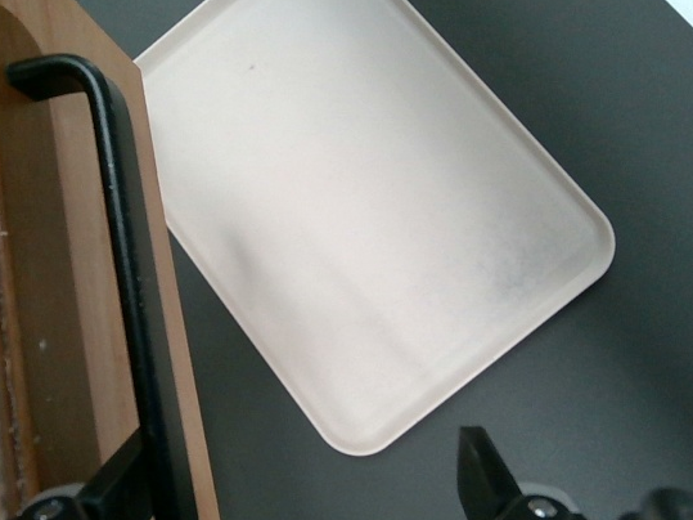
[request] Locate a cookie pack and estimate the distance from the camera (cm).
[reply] cookie pack not found
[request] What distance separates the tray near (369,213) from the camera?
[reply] 37.8 cm
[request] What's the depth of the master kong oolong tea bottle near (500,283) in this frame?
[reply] no master kong oolong tea bottle in this image
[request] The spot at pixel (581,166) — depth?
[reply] 36.2 cm
